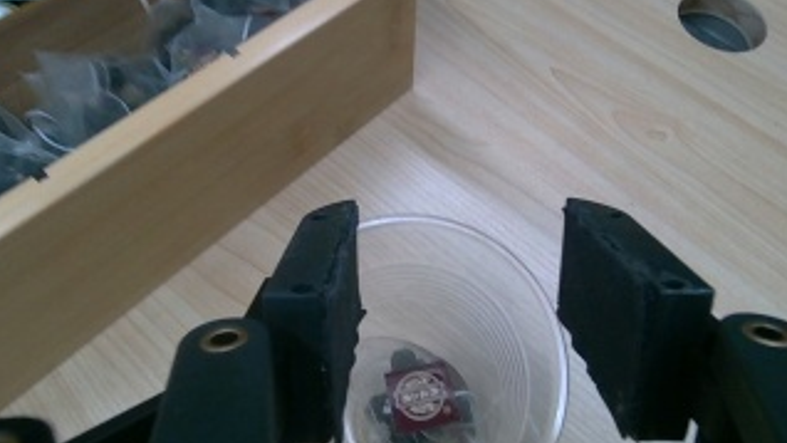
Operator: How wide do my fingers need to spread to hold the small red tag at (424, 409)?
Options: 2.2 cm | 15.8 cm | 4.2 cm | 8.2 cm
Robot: 2.2 cm
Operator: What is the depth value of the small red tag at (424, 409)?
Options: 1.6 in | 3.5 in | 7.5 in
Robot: 7.5 in
